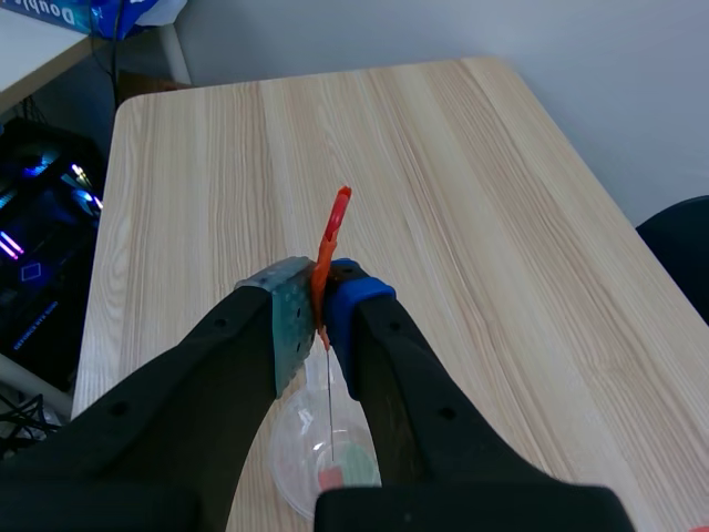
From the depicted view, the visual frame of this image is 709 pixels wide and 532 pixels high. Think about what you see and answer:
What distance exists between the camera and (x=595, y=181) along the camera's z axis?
0.537 meters

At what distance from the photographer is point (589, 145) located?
731 millimetres

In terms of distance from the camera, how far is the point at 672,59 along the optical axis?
1.962ft

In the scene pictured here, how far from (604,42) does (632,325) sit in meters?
0.432

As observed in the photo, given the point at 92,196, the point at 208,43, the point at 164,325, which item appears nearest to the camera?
the point at 164,325

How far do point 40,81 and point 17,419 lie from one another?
591 mm

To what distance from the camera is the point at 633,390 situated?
386mm

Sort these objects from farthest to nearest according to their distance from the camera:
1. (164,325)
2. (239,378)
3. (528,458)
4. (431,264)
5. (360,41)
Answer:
(360,41)
(431,264)
(164,325)
(528,458)
(239,378)

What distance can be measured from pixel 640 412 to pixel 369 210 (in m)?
0.330

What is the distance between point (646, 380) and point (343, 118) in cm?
46.6

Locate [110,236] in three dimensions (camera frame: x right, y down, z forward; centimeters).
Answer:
(-27.6, -3.0, 47.4)

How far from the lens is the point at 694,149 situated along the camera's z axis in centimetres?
66.8

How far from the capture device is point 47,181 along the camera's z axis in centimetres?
87.8

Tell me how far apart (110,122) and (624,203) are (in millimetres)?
1050

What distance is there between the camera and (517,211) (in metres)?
0.506

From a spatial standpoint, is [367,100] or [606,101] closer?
[367,100]

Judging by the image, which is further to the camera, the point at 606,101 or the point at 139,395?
the point at 606,101

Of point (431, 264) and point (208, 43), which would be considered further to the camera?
point (208, 43)

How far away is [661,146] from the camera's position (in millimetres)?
687

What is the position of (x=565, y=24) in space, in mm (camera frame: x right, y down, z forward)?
(295, -345, 617)

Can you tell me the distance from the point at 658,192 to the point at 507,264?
0.478 metres

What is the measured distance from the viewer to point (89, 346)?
0.401 m

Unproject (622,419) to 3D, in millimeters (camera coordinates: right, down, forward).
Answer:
(227, 135, 372)
